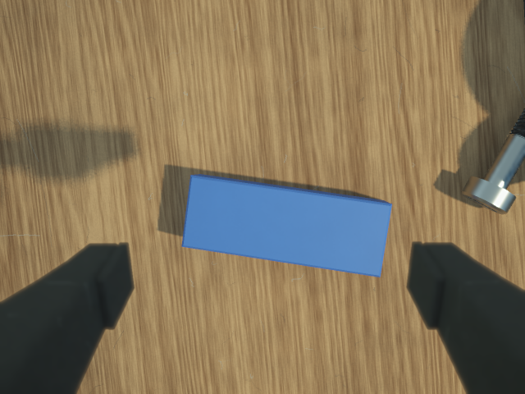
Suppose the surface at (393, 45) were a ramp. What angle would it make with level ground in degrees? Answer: 0
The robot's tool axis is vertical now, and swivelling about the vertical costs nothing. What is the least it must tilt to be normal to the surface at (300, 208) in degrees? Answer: 0
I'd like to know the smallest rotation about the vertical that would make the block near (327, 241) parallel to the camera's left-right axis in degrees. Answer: 8
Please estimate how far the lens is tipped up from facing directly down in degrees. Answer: 6
